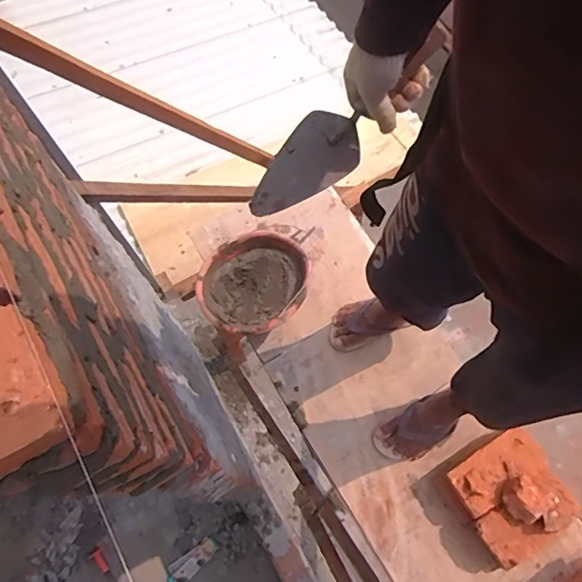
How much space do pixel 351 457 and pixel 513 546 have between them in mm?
352

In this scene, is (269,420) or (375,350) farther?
(269,420)

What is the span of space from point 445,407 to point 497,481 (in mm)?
176

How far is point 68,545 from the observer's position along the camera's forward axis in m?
2.13

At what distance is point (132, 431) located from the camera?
22.40 inches

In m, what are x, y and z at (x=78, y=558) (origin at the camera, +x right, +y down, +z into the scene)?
(-0.876, 1.102, 2.107)

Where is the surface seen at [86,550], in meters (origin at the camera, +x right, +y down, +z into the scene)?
(-0.845, 1.072, 2.117)

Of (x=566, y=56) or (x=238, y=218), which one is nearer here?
(x=566, y=56)

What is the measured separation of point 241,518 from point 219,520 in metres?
0.09

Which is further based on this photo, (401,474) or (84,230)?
(401,474)

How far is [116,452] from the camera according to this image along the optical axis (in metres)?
0.54

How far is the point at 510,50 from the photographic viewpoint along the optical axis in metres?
0.25

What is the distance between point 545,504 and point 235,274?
785 mm

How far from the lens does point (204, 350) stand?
2510 mm

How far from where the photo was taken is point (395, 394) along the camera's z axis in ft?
3.91

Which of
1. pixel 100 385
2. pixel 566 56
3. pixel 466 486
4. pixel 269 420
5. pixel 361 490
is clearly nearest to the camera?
pixel 566 56

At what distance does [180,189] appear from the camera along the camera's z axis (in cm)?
171.8

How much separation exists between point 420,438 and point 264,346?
0.41 metres

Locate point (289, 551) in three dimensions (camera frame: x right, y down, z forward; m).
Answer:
(-0.004, 0.975, 1.919)

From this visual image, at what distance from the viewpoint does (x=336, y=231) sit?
131.9 centimetres

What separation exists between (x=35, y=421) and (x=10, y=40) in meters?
1.13

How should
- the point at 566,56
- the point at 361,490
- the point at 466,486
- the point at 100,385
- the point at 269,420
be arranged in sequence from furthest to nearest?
the point at 269,420 → the point at 361,490 → the point at 466,486 → the point at 100,385 → the point at 566,56

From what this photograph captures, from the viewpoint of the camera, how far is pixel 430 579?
3.486 feet
